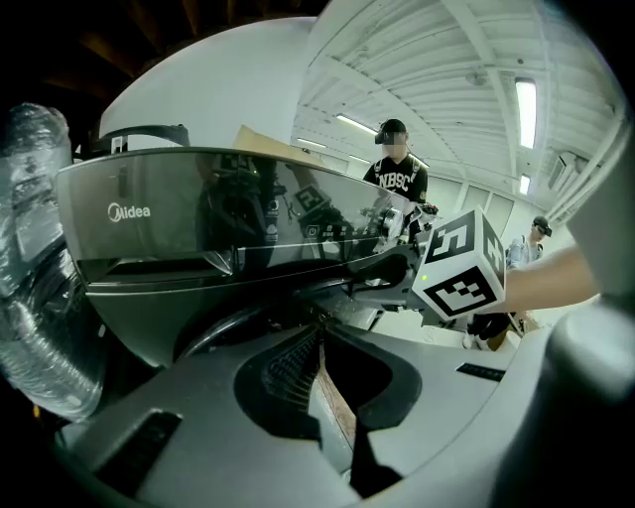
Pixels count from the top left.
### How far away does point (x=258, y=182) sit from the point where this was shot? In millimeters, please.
122 mm.

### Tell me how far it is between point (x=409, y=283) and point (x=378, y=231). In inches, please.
5.5 in.

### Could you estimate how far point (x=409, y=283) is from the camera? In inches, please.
6.1 in.

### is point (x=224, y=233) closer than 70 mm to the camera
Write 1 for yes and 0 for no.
0

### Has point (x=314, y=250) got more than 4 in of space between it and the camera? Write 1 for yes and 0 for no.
1

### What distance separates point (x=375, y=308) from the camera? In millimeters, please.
193 mm.

